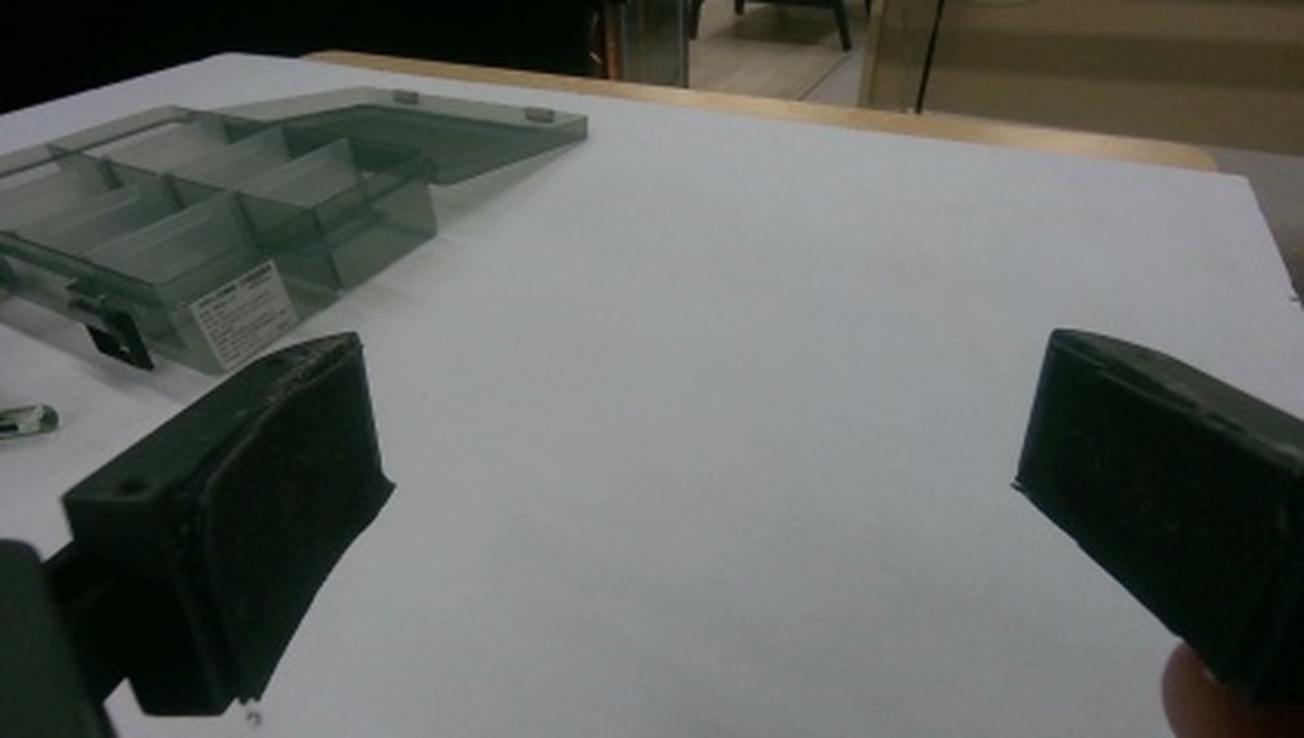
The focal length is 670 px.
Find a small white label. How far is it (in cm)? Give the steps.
Location: (241, 315)
Opposite edges: (208, 337), (286, 295)
Apparent span = sqrt((286 - 208)^2 + (337 - 295)^2) = 89 px
Actual span ≈ 3.2 cm
Depth = focal length * actual span / apparent span = 670 * 3.2 / 89 = 24.1 cm
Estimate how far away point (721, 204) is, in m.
0.344
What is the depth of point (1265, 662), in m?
0.061
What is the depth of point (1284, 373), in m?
0.220
